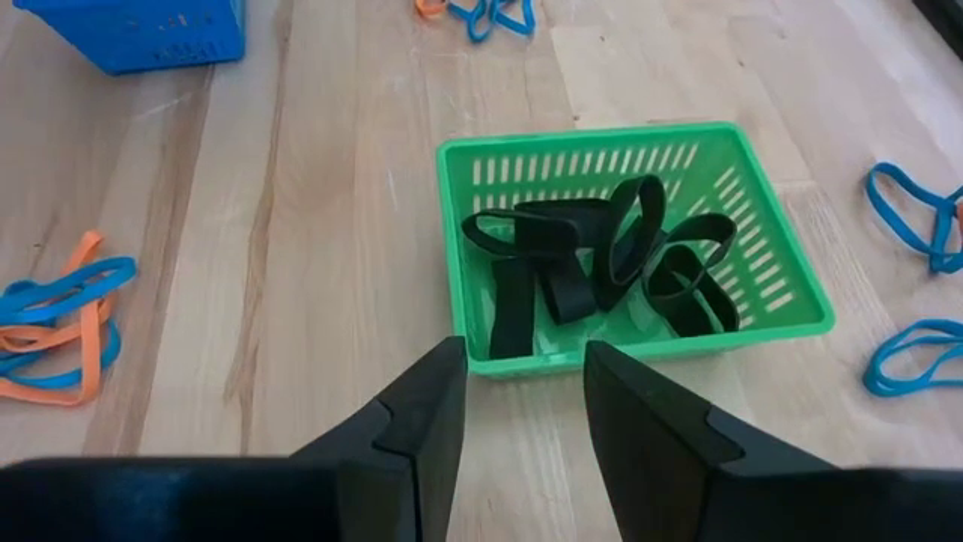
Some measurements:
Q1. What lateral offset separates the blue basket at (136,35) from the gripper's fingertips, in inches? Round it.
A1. Best guess: 9 in left.

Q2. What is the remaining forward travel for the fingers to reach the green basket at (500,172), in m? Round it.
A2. 0.15 m along the approach axis.

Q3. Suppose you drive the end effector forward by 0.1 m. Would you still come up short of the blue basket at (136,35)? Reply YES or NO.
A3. YES

